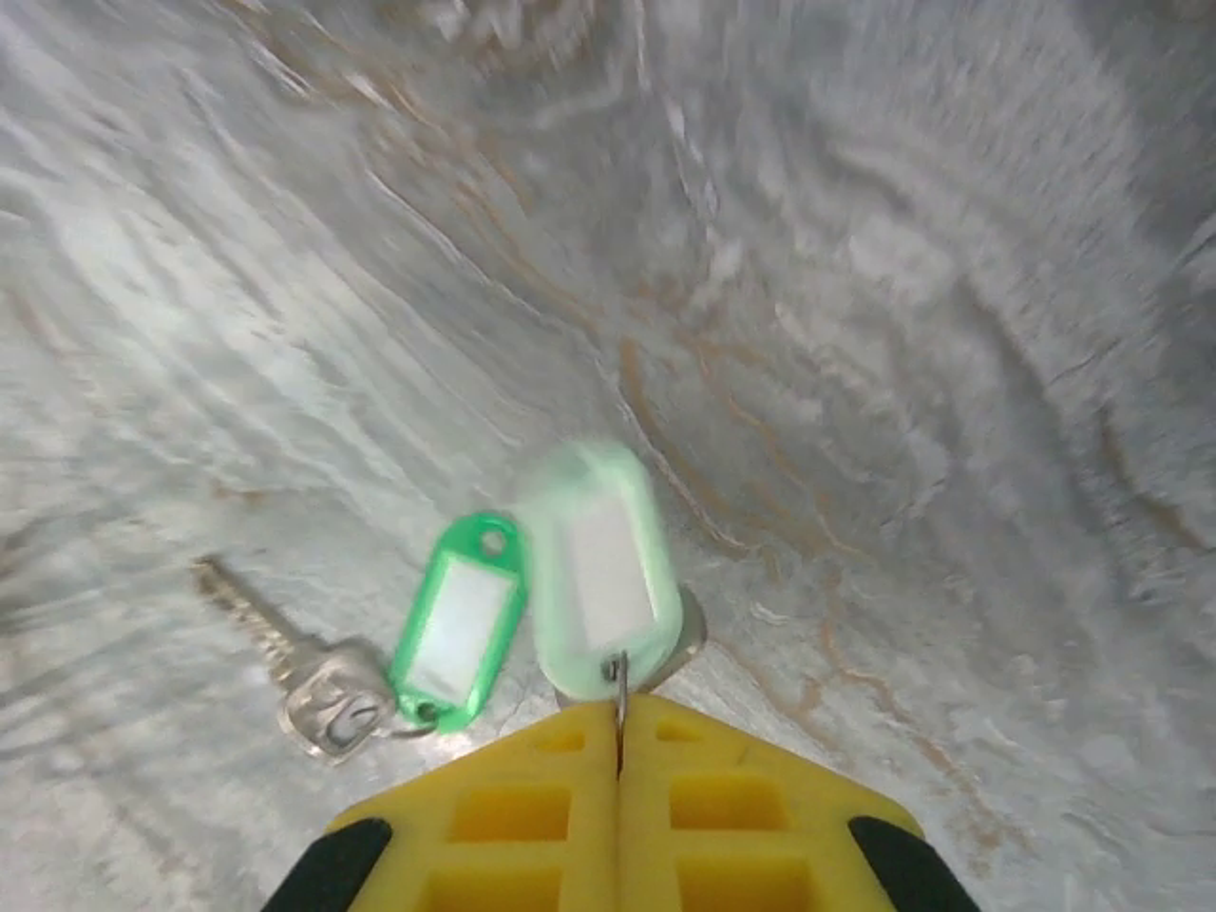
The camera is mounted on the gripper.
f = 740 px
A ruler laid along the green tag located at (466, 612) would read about 5 cm.
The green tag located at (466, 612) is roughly 2 cm across.
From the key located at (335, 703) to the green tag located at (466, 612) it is 3 cm.
